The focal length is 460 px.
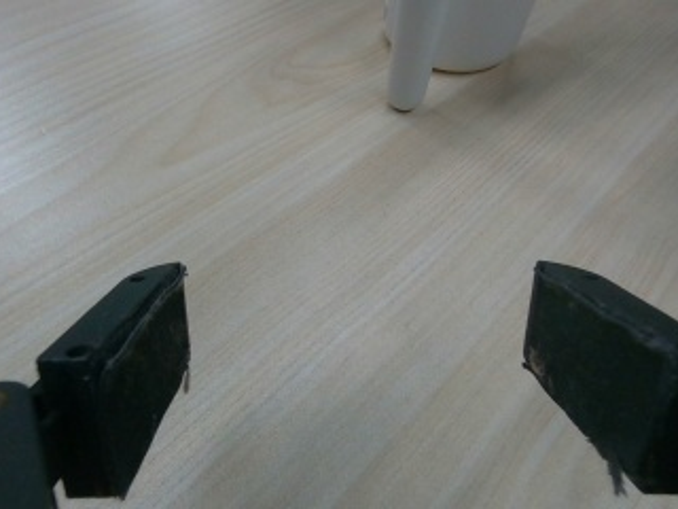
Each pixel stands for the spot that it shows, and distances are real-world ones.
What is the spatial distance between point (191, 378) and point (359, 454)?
0.173 ft

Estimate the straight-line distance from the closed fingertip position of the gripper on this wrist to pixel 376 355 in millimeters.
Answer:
37

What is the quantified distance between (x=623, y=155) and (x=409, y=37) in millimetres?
109

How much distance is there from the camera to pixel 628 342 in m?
0.071

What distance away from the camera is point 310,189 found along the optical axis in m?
0.181

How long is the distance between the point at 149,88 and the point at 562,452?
0.712ft

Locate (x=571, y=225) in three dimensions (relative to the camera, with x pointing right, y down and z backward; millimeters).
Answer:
(89, -11, -179)

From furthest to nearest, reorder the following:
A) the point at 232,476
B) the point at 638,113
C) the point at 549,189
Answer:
1. the point at 638,113
2. the point at 549,189
3. the point at 232,476

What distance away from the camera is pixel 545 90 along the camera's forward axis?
0.754 feet

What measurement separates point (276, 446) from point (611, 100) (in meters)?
0.223

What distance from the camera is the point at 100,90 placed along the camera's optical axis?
0.208m

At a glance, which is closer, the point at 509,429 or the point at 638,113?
the point at 509,429

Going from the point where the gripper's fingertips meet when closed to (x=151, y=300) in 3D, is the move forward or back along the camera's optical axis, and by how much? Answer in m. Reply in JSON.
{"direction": "back", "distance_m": 0.033}

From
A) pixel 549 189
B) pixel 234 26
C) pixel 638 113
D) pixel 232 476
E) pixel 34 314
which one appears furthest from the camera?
pixel 234 26

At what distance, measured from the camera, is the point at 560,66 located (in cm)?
24.3

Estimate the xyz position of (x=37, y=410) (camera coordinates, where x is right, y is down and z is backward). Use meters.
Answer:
(-0.043, 0.022, -0.063)

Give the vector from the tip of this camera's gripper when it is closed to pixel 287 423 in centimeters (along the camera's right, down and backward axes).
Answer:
(-2.0, 4.0, -1.5)

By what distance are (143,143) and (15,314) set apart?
0.277 ft

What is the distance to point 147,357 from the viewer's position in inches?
3.04

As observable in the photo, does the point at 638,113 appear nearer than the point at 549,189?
No

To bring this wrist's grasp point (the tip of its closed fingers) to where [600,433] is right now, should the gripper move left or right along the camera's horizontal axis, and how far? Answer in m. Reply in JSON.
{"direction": "right", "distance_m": 0.038}

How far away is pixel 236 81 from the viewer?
218mm

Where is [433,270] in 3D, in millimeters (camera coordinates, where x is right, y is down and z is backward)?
(33, 6, -162)

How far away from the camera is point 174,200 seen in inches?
6.79

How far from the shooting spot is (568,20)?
27.3 cm

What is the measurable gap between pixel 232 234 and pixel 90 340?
3.97 inches
